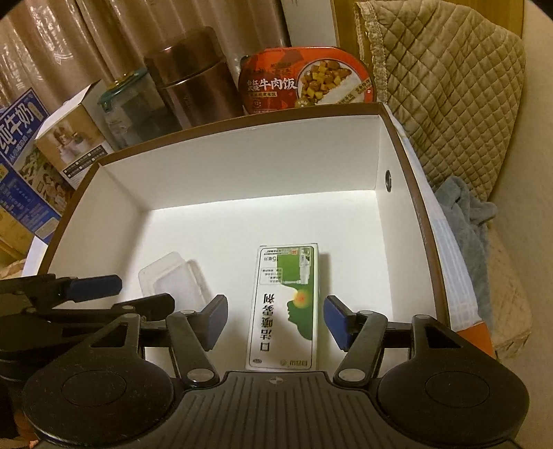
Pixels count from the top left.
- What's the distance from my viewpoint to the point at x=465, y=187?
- Roughly 45.6 cm
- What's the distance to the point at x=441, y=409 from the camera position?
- Roughly 3.8 cm
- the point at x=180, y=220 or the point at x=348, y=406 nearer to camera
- The point at x=348, y=406
